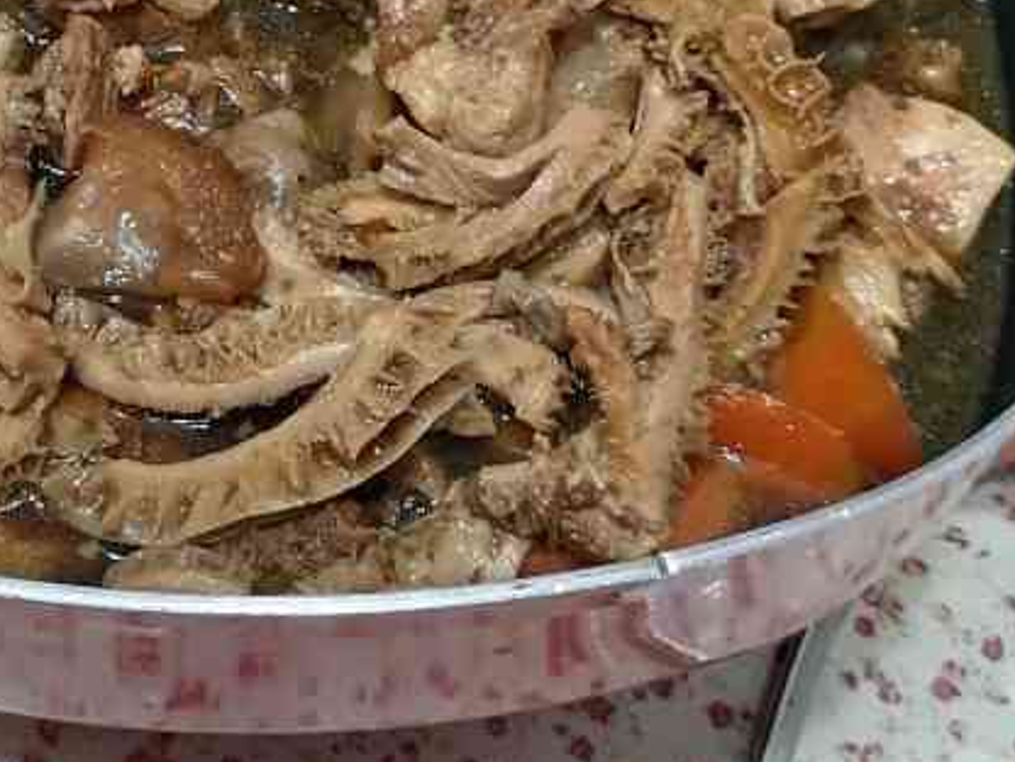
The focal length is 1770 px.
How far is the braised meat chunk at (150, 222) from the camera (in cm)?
30.4
